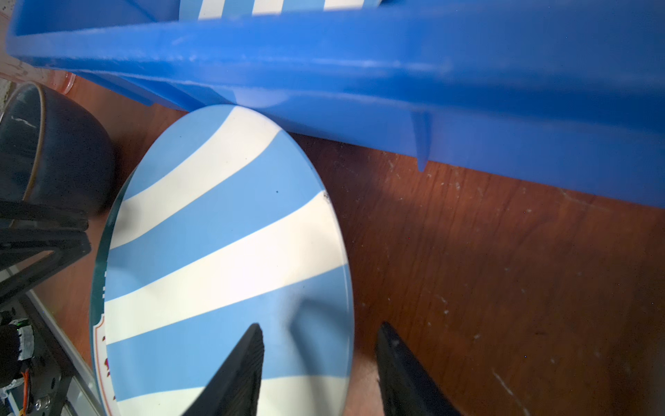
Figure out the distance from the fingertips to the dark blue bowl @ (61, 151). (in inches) 10.1
